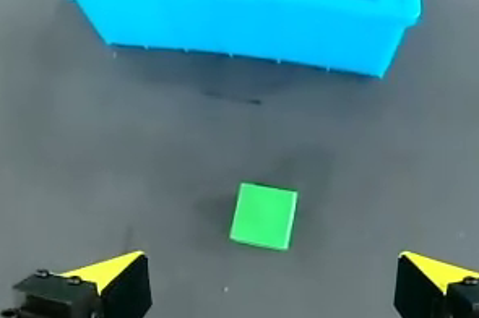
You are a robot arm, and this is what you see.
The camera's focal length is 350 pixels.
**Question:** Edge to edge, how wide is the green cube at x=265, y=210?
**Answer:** Close to 2.9 cm.

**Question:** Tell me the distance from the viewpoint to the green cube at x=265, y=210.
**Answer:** The depth is 16.8 cm.

